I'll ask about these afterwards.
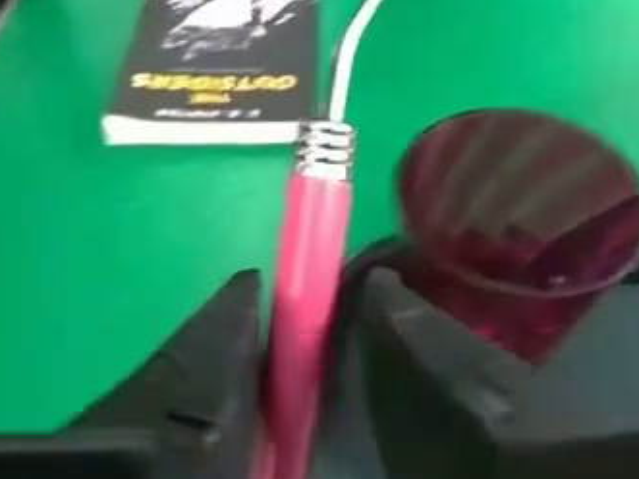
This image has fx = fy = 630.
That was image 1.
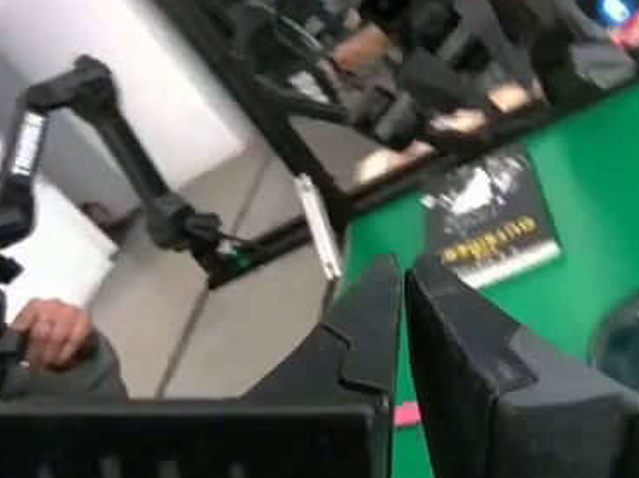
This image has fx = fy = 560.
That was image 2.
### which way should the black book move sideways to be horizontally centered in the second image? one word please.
Left

